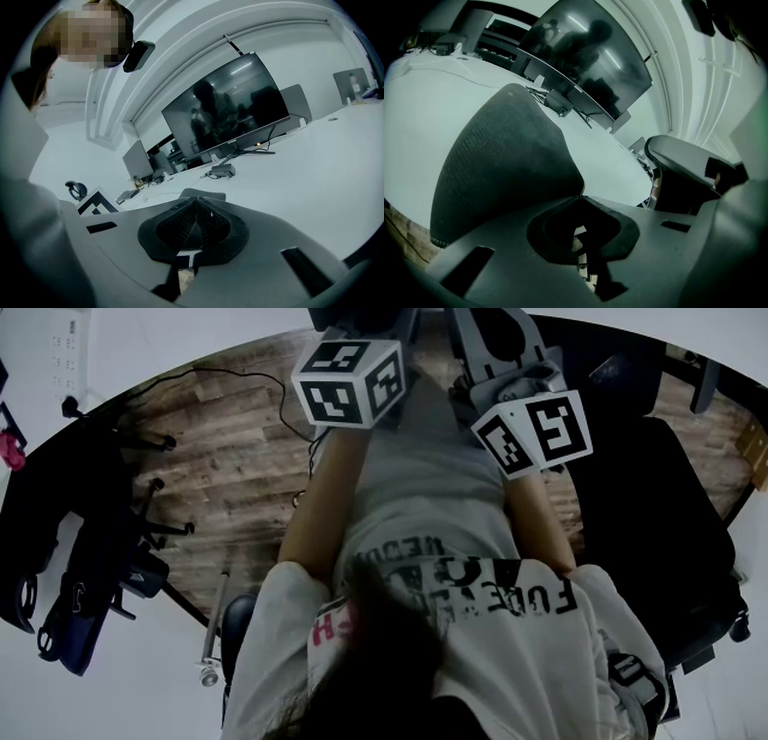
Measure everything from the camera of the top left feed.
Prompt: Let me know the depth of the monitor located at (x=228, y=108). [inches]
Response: approx. 15.0in

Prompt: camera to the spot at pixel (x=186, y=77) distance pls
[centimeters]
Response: approx. 77.9cm

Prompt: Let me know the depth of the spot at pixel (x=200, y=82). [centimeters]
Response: approx. 38.3cm

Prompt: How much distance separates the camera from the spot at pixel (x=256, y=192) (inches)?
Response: approx. 7.7in

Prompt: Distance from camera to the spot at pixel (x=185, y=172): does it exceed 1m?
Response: no

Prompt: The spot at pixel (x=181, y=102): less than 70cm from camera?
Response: yes

